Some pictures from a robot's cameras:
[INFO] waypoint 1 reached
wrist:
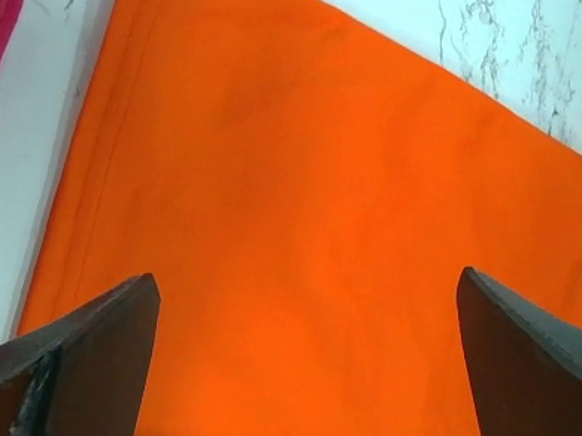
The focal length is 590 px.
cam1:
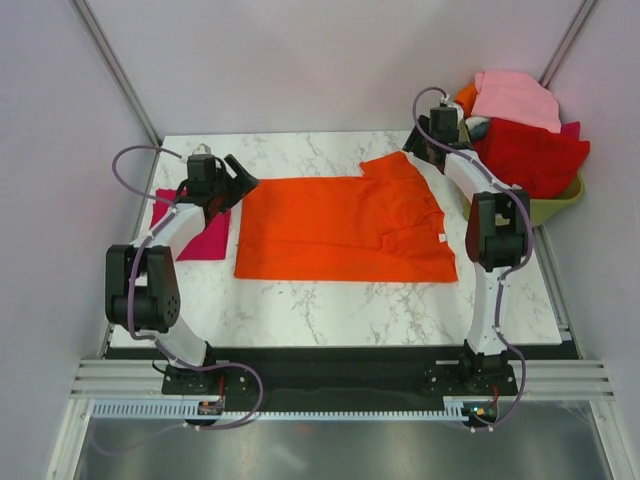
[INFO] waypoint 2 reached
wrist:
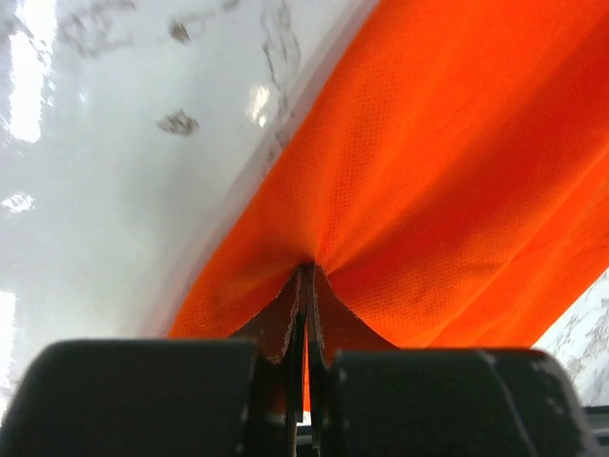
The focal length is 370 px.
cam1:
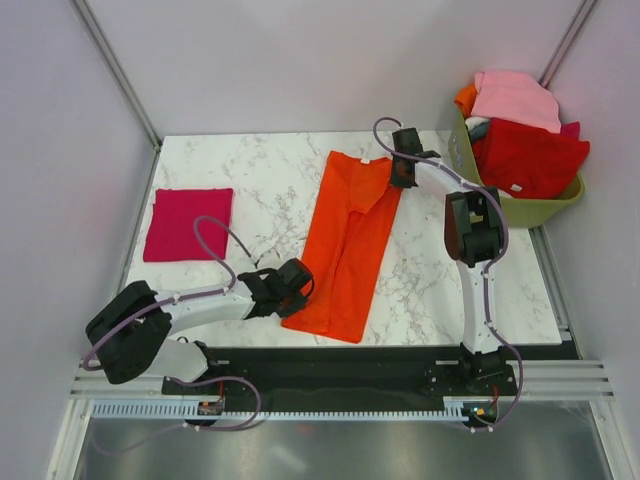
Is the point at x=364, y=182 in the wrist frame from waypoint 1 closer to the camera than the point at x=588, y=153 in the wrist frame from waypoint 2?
No.
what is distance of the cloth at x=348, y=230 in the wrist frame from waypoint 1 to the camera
Approx. 30 centimeters.
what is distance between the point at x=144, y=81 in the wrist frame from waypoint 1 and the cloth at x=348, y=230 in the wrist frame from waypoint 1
Approx. 12 centimeters.
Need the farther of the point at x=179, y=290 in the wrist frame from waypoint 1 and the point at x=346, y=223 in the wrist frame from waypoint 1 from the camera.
The point at x=346, y=223 in the wrist frame from waypoint 1.
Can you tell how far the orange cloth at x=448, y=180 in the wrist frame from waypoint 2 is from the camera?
Approx. 16 centimeters.
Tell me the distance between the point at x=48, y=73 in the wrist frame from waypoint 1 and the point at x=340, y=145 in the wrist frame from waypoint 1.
Approx. 14 centimeters.
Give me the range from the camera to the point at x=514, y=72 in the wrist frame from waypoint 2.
Approx. 14 centimeters.
